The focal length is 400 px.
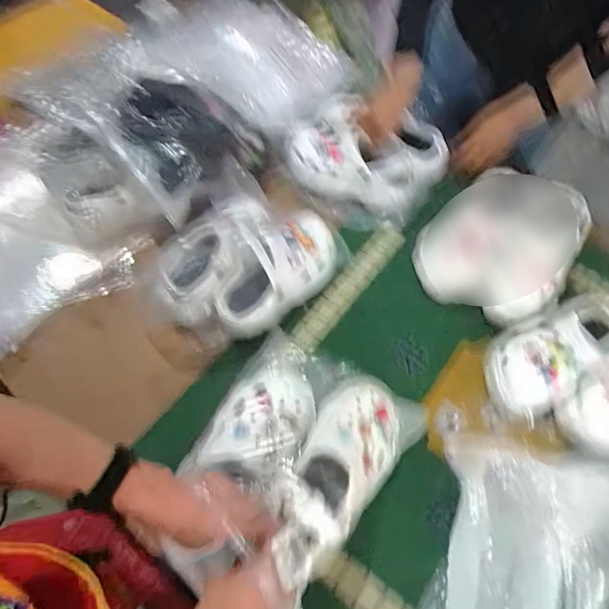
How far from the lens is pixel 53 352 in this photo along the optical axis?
714mm

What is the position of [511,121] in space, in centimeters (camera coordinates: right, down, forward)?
(40.1, -35.5, 78.2)

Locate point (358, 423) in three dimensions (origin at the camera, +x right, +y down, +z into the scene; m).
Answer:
(0.075, 0.165, 0.560)

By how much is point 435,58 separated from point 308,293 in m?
0.529

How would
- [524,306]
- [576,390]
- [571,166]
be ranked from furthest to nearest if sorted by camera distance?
[571,166] > [524,306] > [576,390]

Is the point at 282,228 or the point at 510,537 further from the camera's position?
the point at 282,228

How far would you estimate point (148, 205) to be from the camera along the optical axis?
2.457ft

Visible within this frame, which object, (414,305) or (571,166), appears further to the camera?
(571,166)

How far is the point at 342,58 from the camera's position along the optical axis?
2.888 feet

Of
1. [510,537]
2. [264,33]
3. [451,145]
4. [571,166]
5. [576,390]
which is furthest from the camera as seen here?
[571,166]

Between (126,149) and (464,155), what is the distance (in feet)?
2.130

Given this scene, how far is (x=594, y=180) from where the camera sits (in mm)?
1832

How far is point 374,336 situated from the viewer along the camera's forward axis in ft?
2.350

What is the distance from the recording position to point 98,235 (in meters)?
0.725

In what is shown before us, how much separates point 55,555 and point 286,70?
0.950 m

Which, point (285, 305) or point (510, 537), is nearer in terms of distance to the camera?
point (510, 537)

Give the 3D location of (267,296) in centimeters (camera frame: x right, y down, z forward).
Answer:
(-6.1, -1.4, 66.1)

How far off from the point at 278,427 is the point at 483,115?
2.317 ft

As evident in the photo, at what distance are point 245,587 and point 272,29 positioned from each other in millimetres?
1149

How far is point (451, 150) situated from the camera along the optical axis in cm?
82.9

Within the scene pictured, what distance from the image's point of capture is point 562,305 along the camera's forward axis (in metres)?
0.683

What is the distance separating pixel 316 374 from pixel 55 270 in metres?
0.503

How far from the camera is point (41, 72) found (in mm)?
977
